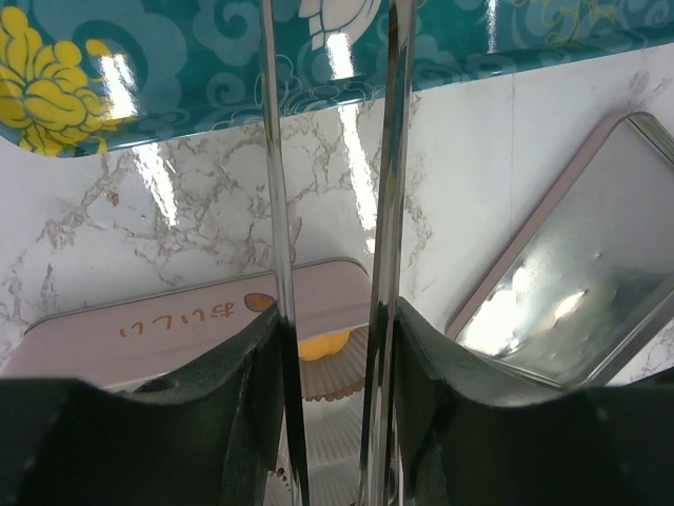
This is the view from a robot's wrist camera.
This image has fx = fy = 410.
> Which is farther out, the spot at pixel <579, 28> or the spot at pixel <324, 434>?
The spot at pixel <324, 434> is deeper.
> What's the camera's distance to the spot at pixel <598, 59>?
215 mm, roughly.
> Compute the norm of the vector from the spot at pixel <160, 240> to the spot at pixel <129, 217>.
17 mm
> Can you estimate how far the spot at pixel <240, 174> is from the spot at pixel <113, 168>?
Estimated: 54 mm.
> Give me the depth of the spot at pixel <129, 217>.
Somewhere near 189 mm.
